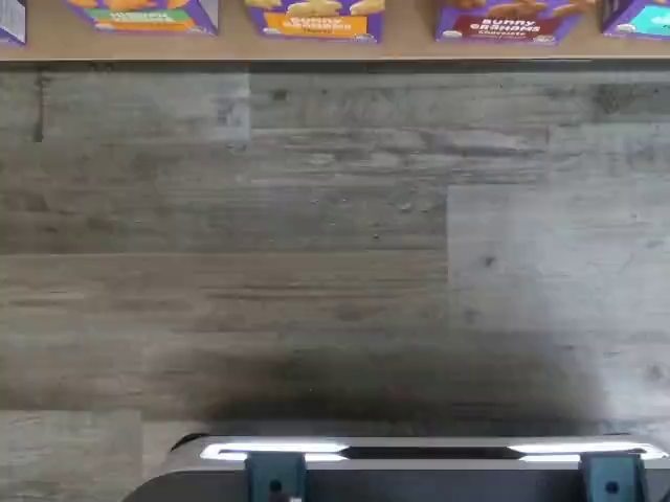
Along the viewing direction, how far away is the purple box at pixel [513, 21]? No need to be exact. Say it as you would aloud.
Answer: twenty-five inches
What distance is the bottom shelf at pixel [408, 47] from the camera at? No need to be exact. Say it as you would aloud.
Answer: twenty-eight inches
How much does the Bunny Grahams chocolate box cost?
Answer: I can't tell its price from the photo.
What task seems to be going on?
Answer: Possibly picking or stocking snack boxes
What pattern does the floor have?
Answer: It has a wood-grain plank pattern.
